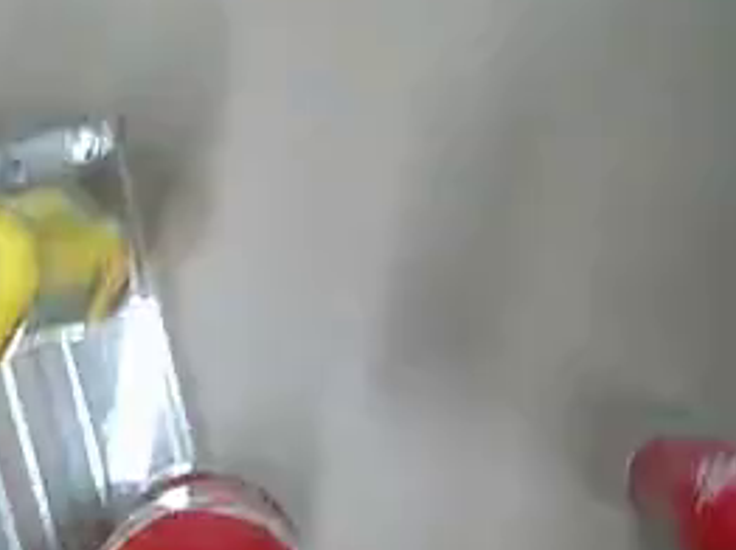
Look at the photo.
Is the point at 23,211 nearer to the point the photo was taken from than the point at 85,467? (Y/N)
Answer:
Y
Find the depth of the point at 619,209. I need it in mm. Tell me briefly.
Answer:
It's 533 millimetres away.
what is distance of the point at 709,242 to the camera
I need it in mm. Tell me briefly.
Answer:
That's 532 millimetres.
